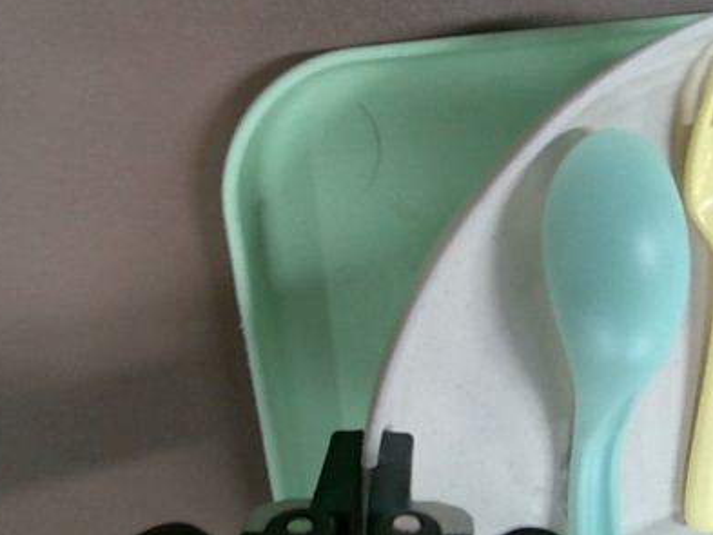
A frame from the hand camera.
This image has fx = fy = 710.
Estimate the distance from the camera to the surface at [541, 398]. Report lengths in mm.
173 mm

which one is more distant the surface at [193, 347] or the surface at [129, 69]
the surface at [193, 347]

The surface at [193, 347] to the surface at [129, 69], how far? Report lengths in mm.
73 mm

